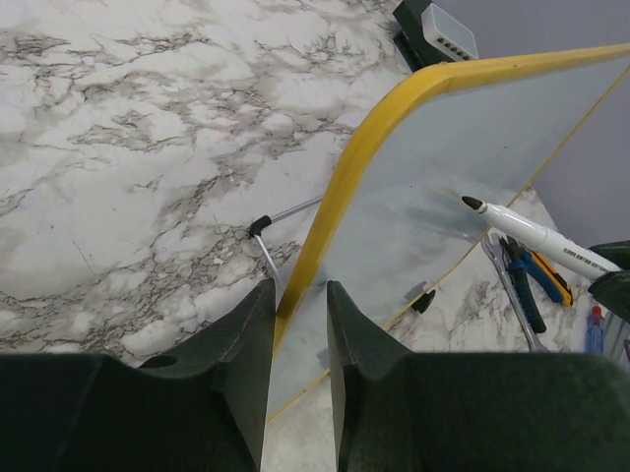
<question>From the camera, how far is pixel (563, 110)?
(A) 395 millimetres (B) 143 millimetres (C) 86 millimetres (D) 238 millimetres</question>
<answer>D</answer>
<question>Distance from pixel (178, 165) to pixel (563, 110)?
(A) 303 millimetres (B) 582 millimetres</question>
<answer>A</answer>
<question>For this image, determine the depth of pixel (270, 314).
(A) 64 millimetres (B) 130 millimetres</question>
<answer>B</answer>
